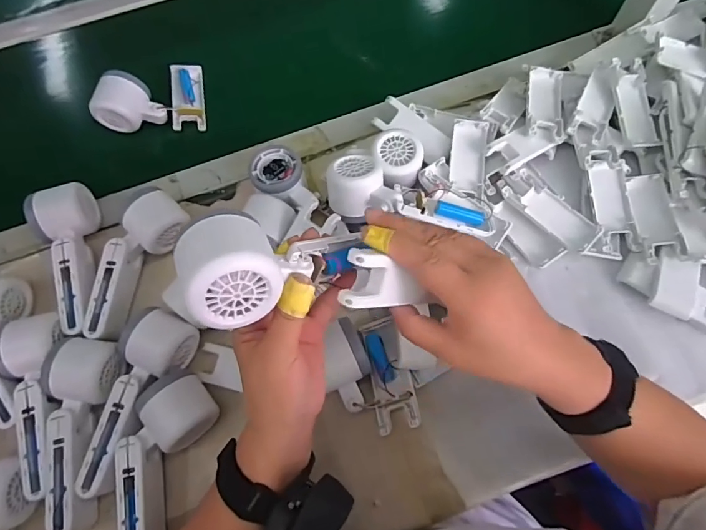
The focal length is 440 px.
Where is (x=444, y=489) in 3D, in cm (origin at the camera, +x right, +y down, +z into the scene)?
(8.3, 20.3, 41.0)

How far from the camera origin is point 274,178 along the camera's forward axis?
0.470 meters

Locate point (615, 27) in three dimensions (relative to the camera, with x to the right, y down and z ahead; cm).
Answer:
(33.8, -30.6, 56.6)

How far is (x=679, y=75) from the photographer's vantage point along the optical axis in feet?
1.598

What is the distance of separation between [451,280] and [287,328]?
110 mm

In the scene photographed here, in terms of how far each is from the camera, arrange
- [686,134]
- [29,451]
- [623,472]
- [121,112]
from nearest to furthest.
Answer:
1. [623,472]
2. [29,451]
3. [686,134]
4. [121,112]

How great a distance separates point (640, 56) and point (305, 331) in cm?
50.3

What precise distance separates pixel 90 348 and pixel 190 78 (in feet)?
1.156

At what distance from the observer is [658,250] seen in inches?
18.08

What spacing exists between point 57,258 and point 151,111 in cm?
20.8

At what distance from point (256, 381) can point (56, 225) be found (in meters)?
0.325

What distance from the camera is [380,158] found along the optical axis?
0.469 m

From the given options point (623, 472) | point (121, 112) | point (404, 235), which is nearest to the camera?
point (404, 235)

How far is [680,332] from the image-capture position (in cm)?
44.2

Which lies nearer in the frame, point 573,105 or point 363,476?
point 363,476

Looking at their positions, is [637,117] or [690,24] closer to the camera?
[637,117]

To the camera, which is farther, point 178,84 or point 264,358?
point 178,84

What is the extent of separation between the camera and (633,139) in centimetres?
48.5

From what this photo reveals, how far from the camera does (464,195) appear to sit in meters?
0.479

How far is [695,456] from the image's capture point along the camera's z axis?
0.306 m

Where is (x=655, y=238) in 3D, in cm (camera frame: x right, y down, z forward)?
(30.9, -2.7, 45.7)

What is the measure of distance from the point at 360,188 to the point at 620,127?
304 mm

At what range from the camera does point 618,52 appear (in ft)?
1.700
